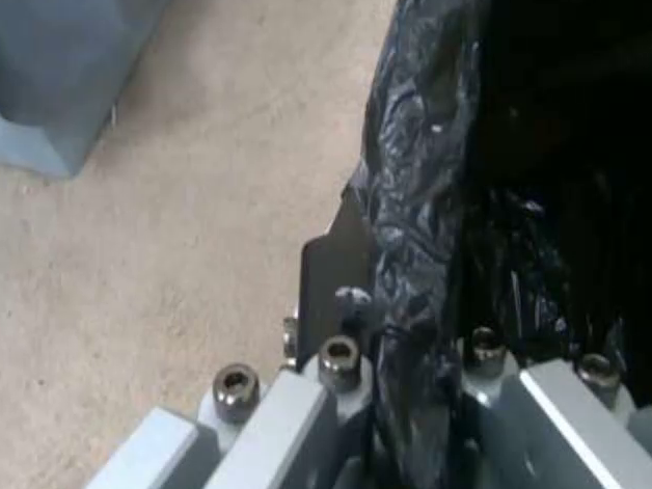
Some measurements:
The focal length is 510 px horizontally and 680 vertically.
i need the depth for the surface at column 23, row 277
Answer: About 0.519 meters
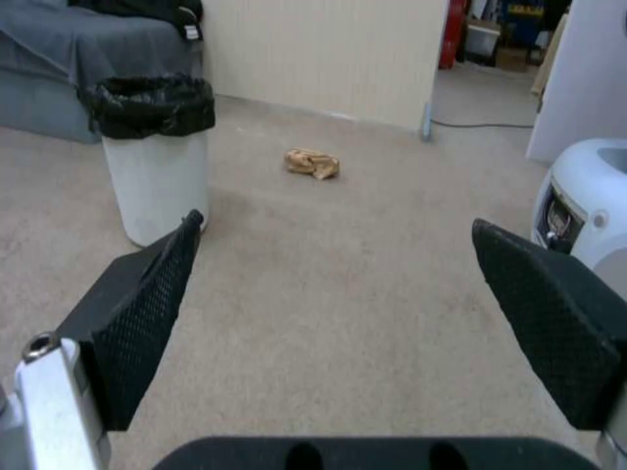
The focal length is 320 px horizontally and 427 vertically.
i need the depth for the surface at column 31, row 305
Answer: About 0.570 meters
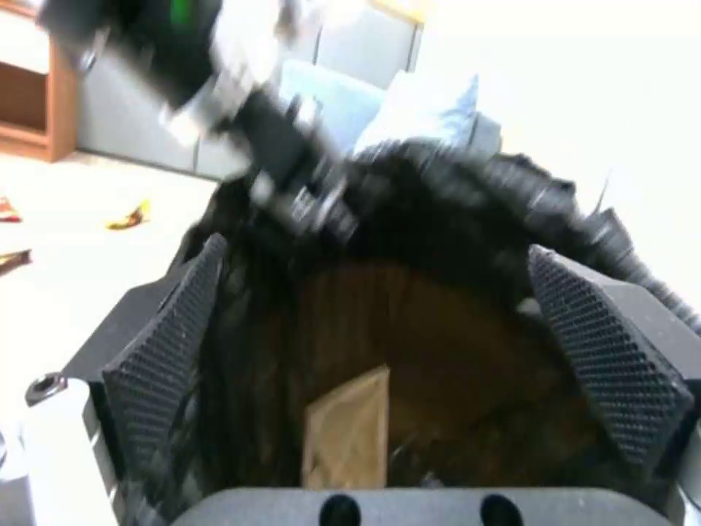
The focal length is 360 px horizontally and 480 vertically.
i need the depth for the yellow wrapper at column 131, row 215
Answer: About 1.203 meters
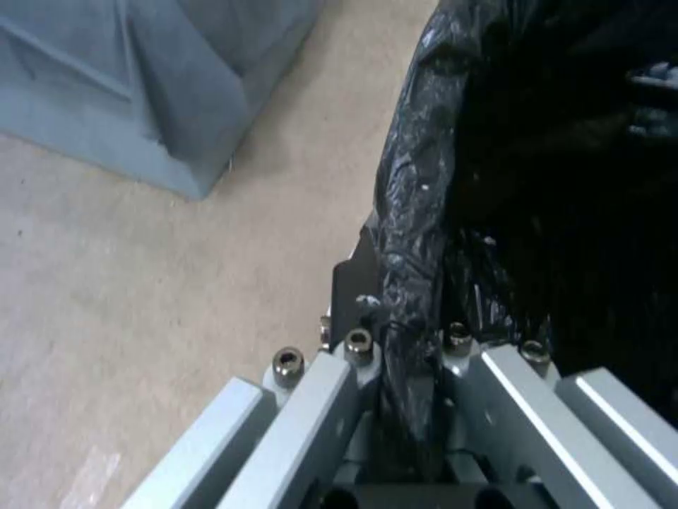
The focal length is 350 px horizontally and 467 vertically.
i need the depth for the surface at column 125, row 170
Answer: About 0.647 meters
